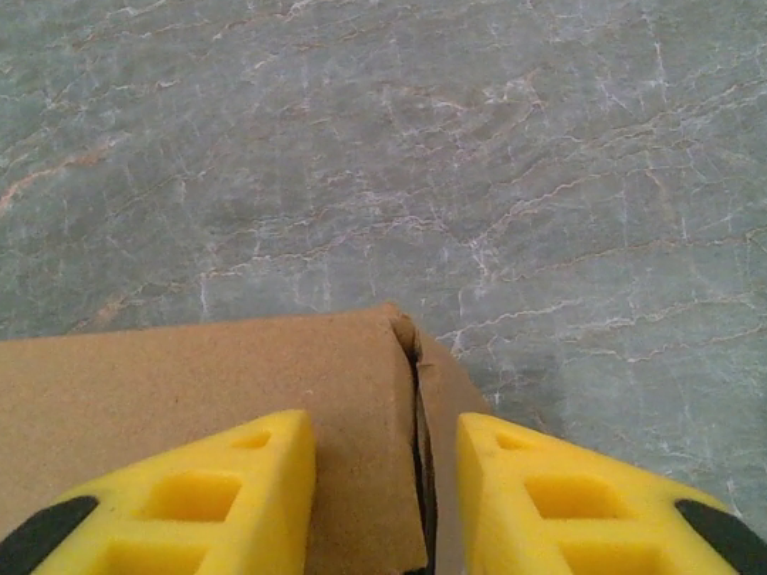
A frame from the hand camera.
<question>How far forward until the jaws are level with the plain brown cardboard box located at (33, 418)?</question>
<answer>about 0.6 inches</answer>
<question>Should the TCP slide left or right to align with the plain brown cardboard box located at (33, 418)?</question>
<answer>left</answer>
